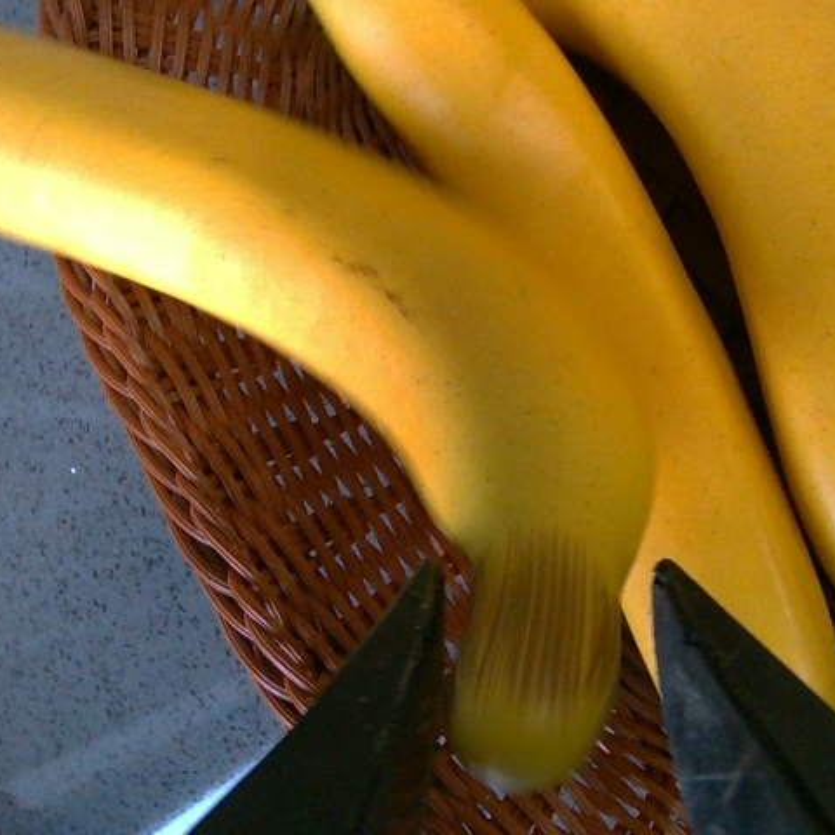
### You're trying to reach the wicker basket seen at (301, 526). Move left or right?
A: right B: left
B: left

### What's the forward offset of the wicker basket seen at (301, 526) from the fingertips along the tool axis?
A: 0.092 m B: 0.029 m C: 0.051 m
C: 0.051 m

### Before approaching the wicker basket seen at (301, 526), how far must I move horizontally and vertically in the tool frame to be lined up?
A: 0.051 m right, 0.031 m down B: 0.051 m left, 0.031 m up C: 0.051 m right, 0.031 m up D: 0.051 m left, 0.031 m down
D: 0.051 m left, 0.031 m down

